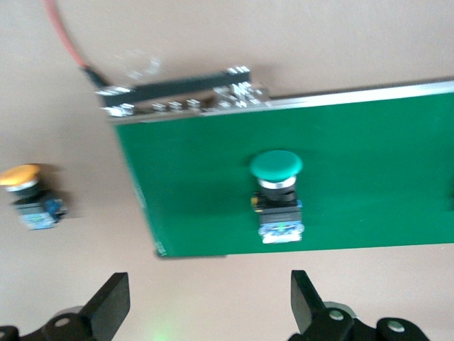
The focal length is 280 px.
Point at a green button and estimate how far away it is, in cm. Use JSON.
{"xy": [273, 166], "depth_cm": 22.0}
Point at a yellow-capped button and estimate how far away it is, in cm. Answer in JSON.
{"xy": [18, 175], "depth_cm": 30.9}
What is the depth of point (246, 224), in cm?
26.3
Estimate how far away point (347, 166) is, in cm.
22.8
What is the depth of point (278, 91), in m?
0.270
